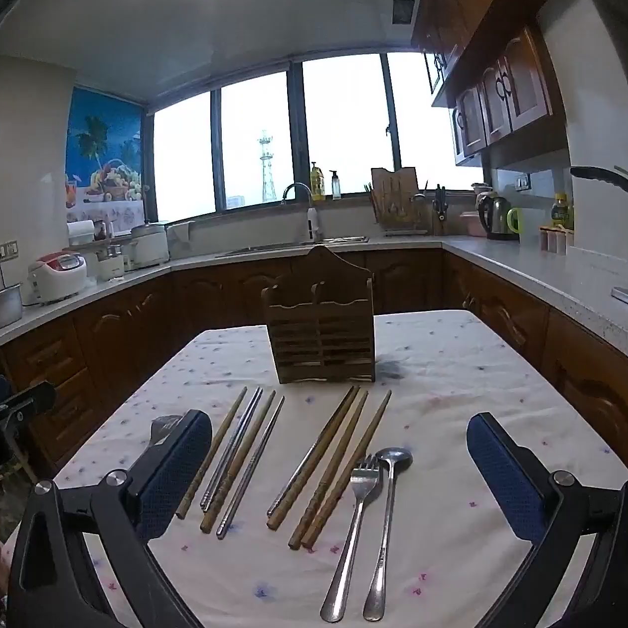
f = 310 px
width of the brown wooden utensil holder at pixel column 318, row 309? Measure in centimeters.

13.8 cm.

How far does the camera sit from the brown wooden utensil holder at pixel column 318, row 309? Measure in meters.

0.381 m.

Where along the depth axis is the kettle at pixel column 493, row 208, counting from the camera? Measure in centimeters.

136.5 cm.

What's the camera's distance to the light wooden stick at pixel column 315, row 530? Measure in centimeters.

19.8 cm.

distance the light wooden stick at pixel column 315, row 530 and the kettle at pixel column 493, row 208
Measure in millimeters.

1623 mm.

